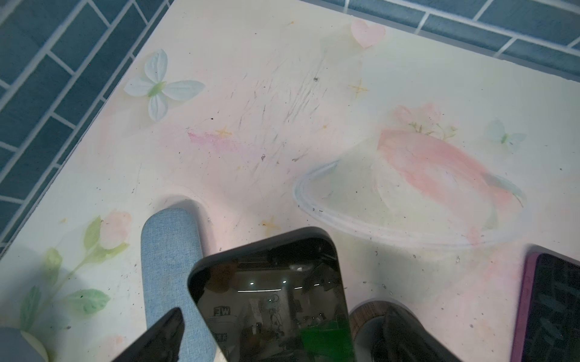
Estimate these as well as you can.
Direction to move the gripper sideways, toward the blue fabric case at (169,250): left.
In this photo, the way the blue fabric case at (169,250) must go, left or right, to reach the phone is right.
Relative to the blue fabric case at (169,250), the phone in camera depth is closer.
